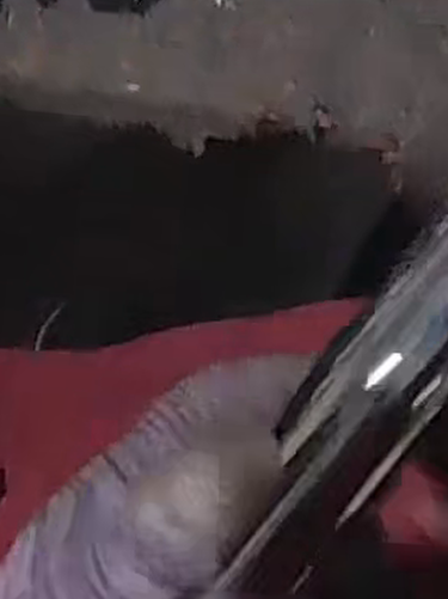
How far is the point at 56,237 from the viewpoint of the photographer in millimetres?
849

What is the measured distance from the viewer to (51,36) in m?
0.298

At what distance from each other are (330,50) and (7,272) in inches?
22.62

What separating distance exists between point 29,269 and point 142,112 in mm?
551

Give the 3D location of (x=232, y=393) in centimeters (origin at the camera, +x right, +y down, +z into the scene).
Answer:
(0.2, 2.5, 26.6)

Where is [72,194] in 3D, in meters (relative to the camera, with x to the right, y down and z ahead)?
(-0.138, -0.096, 0.853)

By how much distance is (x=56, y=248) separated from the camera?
0.848 m

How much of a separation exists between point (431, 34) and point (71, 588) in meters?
0.200

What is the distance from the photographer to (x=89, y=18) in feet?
0.982

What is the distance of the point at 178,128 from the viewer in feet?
1.010

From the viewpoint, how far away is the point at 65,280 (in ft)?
2.825

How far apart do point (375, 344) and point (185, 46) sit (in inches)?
5.02

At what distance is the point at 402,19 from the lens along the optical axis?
303 mm

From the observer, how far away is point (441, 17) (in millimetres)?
305

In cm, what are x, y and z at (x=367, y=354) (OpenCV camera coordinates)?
(3.4, 1.3, 23.1)

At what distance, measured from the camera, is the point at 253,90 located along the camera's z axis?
0.304 metres
